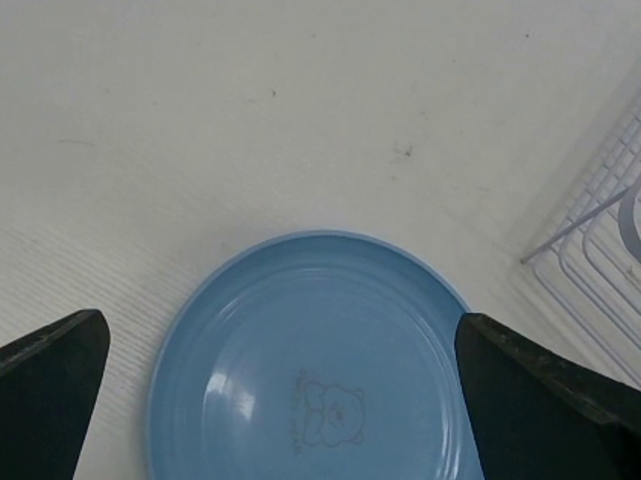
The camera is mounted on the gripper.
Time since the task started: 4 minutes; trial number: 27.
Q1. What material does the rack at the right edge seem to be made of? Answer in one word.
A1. Metal

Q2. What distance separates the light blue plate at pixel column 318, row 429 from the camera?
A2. 31.1 cm

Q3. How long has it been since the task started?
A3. It has been 4 minutes since the task started.

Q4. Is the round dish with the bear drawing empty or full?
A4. It is empty.

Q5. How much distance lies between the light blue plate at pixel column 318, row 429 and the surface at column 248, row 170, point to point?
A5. 14.9 cm

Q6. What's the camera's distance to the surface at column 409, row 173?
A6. 38.4 cm

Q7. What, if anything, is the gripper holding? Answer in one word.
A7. Nothing

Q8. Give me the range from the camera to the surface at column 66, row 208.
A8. 30.2 cm

